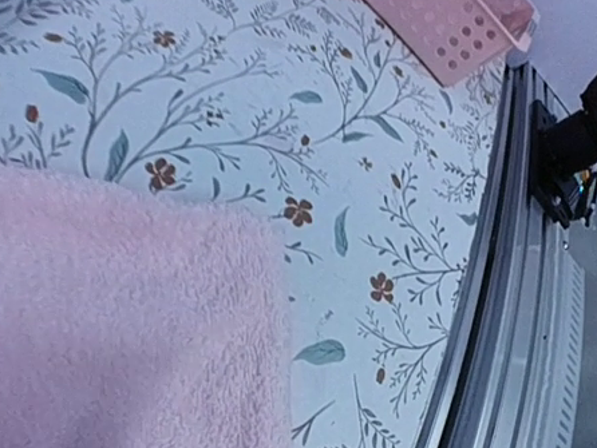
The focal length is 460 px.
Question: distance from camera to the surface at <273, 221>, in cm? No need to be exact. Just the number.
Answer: 23

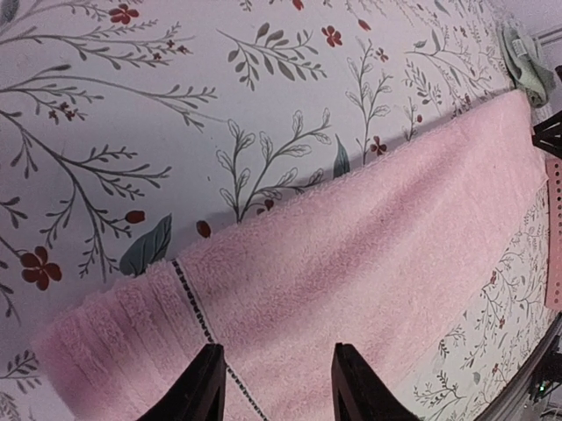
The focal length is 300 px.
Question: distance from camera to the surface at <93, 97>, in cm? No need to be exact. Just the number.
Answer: 11

